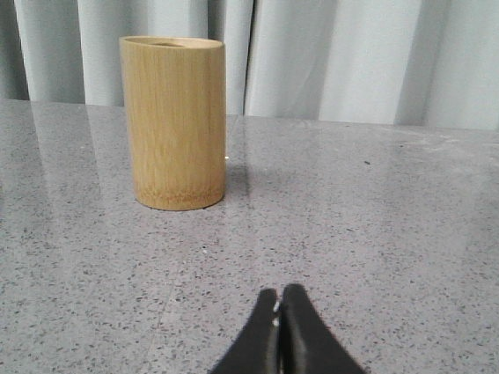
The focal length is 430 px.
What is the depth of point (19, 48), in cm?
65.4
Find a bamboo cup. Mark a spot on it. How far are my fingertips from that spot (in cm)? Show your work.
Where the fingertips would meet: pixel (290, 319), depth ≈ 11.7 cm
Bamboo cup: pixel (172, 75), depth ≈ 30.7 cm
Forward = object depth − fingertip depth = 30.7 − 11.7 = 19.0 cm
Right of the fingertips ≈ -7.8 cm
Down from the fingertips ≈ -12.1 cm
Straight-line distance = √(forward² + right² + down²) = √(19.0² + (-7.8)² + (-12.1)²) = 23.8 cm
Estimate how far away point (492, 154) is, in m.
0.56
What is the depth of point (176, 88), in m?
0.31
